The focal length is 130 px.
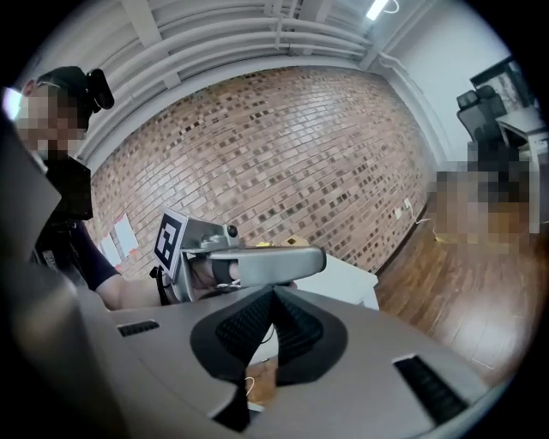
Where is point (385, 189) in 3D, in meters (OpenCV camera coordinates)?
(1.070, -0.271, 0.993)

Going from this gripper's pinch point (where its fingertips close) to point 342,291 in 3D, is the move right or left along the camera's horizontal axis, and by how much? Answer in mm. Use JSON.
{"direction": "right", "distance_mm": 194}

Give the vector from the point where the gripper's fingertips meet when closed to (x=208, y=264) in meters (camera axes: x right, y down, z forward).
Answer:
(-0.056, -0.007, 0.007)

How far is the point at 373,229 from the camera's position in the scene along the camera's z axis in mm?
956

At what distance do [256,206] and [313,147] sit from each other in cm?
63.6

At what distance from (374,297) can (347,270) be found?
4.70 inches

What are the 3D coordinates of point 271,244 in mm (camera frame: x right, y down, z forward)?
(-14, 182, 842)

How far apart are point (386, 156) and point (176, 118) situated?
2.013 metres

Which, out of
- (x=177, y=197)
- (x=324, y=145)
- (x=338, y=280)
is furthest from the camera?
(x=324, y=145)

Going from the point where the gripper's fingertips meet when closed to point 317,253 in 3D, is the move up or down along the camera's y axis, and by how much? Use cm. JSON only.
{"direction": "up", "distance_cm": 2.1}

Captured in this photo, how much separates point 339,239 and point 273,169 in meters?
0.708

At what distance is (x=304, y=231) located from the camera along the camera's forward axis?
873 mm

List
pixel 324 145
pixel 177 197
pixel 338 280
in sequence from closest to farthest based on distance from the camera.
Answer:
1. pixel 338 280
2. pixel 177 197
3. pixel 324 145

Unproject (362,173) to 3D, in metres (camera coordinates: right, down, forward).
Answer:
(0.768, -0.379, 0.959)

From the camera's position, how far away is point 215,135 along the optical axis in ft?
2.669

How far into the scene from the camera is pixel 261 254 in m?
0.106

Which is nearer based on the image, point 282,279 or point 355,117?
point 282,279

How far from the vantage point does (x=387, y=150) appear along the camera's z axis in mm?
1027

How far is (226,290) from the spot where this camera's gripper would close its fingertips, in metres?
0.042

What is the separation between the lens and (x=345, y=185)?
929mm

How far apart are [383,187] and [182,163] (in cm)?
170.3

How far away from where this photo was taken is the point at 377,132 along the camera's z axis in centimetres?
102.3

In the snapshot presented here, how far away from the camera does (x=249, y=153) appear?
0.843 m

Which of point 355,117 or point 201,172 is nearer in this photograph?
point 201,172

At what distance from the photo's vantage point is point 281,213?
85.8 centimetres

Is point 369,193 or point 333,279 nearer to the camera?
point 333,279

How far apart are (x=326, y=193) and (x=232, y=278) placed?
36.69 inches
